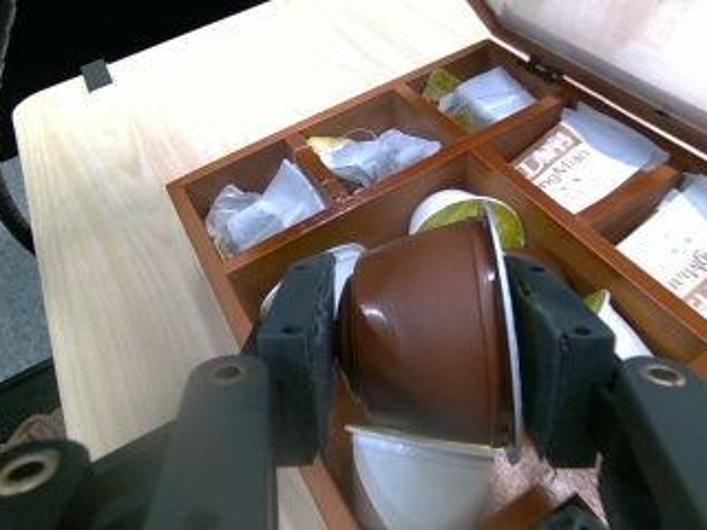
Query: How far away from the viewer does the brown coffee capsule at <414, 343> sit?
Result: I'd say 76 mm.
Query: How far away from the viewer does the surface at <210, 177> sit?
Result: I'd say 234 mm.
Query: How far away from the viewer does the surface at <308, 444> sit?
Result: I'd say 73 mm.
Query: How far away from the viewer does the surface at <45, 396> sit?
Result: I'd say 396 mm.
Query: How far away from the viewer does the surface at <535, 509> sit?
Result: I'd say 124 mm.
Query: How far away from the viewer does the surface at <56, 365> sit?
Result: I'd say 241 mm.
